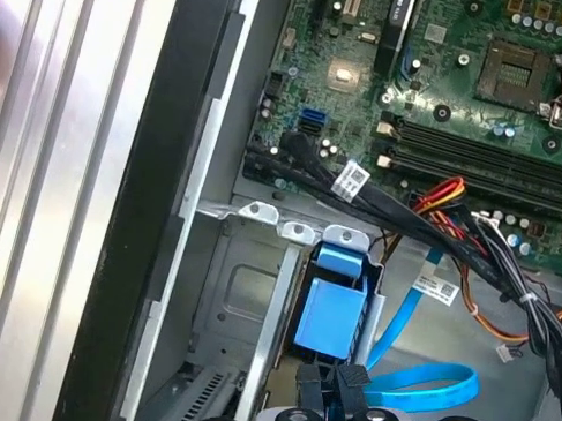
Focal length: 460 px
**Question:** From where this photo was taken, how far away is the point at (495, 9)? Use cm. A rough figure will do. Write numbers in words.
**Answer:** Thirty centimetres.

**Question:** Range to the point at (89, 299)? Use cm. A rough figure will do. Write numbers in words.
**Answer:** Sixteen centimetres.

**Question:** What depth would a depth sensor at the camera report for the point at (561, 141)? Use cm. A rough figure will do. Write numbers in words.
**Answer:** Twenty-nine centimetres.

